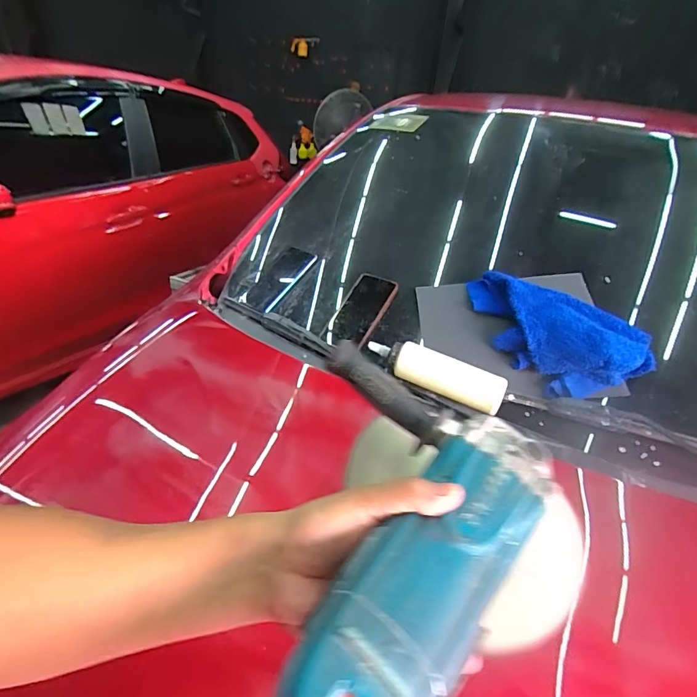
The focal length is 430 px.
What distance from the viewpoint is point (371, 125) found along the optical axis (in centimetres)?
124.9

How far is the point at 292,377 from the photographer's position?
2.030ft

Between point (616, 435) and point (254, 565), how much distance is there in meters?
0.523

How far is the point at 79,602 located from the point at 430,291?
63.8 centimetres

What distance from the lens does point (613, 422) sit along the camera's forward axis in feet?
1.898

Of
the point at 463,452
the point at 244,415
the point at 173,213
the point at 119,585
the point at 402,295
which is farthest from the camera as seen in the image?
the point at 173,213

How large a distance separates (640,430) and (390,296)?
415mm

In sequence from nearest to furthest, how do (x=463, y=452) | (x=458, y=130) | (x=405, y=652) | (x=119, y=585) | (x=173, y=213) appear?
(x=405, y=652)
(x=119, y=585)
(x=463, y=452)
(x=458, y=130)
(x=173, y=213)

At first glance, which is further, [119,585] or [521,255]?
[521,255]

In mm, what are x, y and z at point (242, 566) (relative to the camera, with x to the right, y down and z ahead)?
(-69, 141, 276)

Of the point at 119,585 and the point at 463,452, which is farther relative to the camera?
the point at 463,452

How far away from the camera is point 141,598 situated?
264 mm

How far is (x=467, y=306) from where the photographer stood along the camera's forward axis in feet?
2.411

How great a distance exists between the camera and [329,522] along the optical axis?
0.894 feet

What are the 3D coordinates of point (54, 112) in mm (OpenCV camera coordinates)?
(-1528, -1227, 2222)

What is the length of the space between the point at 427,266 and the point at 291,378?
40.0cm

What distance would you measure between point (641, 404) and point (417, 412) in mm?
424

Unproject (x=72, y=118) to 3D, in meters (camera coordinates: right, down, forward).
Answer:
(-1.439, -1.201, 2.232)

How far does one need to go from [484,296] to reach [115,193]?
8.163 ft

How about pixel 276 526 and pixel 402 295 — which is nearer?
pixel 276 526

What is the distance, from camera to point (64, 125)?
2.266m

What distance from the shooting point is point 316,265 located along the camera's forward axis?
838mm

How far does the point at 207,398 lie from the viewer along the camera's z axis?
59.3 cm
